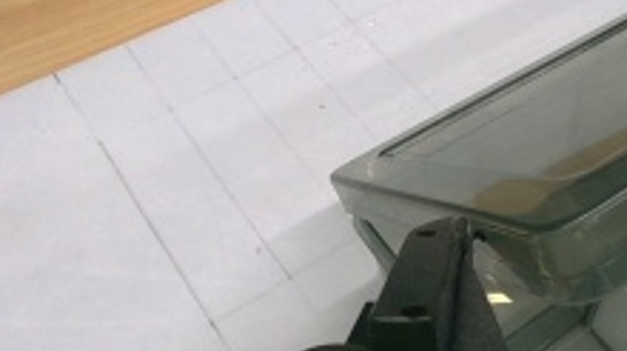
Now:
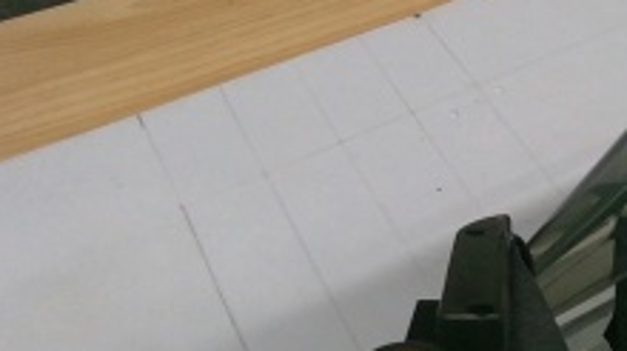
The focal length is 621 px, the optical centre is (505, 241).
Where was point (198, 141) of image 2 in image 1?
[109, 89]
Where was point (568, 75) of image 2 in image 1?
[432, 5]
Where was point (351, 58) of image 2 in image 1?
[241, 10]
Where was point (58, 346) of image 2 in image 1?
[0, 258]
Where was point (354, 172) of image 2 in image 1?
[248, 100]
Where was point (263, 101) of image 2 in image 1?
[165, 52]
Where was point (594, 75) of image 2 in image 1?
[454, 3]
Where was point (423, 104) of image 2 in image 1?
[305, 40]
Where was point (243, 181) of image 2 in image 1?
[151, 116]
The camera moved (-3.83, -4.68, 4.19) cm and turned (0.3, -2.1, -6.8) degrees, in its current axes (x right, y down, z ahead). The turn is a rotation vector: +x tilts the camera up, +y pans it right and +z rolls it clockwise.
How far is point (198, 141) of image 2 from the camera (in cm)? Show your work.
Same point in image 1: (109, 89)
Lens distortion: small
Without the rotation = (109, 89) rotated by (-0.3, 2.1, 6.8) degrees = (161, 52)
Shift in y = 52 - 141 = -89 px
Pixels from centre = 52 - 241 = -189 px
Depth = (focal length · move down - pixels from centre · move ahead) / shift = (621 · (-4.68) - (-189) · 4.19) / (-89) = (-2906.28 - (-791.91)) / (-89) = -2114.37 / (-89) = 23.8 cm
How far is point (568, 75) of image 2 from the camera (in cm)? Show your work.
Same point in image 1: (432, 5)
Lens distortion: small
Without the rotation = (432, 5) rotated by (-0.3, 2.1, 6.8) degrees = (483, 4)
Shift in x = 483 - 568 = -85 px
Pixels from centre = 483 - 505 = -22 px
Depth = (focal length · move right - pixels from centre · move ahead) / shift = (621 · (-3.83) - (-22) · 4.19) / (-85) = (-2378.43 - (-92.18)) / (-85) = -2286.25 / (-85) = 26.9 cm
